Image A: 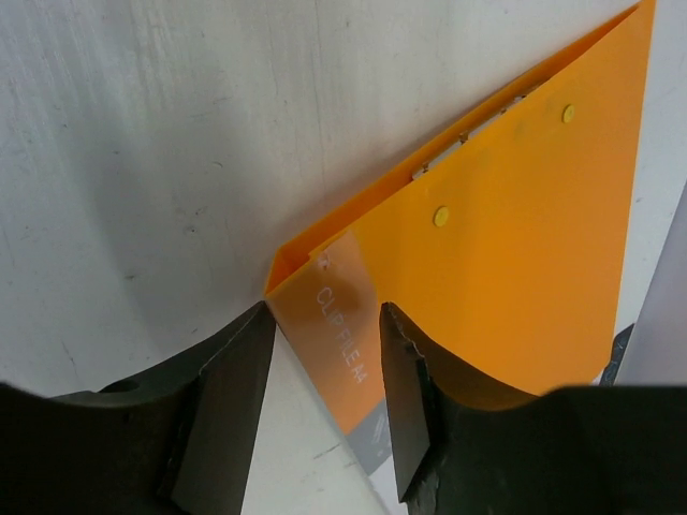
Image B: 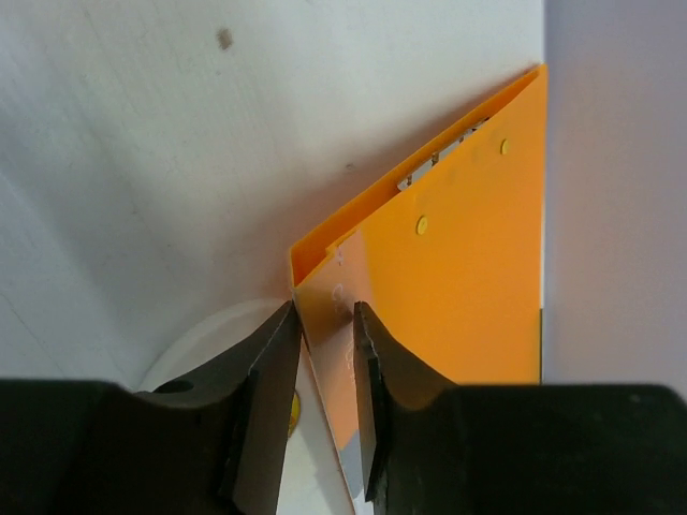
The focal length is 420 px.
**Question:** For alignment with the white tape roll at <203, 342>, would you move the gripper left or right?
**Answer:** left

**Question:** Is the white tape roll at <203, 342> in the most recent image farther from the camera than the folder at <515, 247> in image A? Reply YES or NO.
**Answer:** NO

